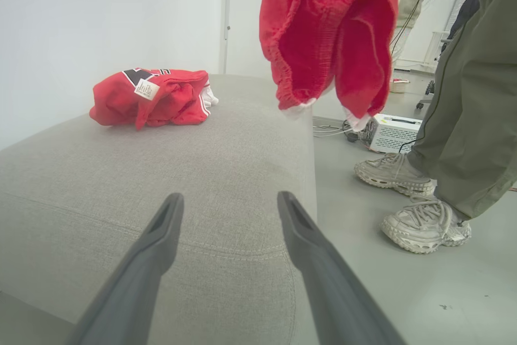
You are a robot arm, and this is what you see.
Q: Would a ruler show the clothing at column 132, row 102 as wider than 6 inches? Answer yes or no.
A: no
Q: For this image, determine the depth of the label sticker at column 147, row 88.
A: 14.5 inches
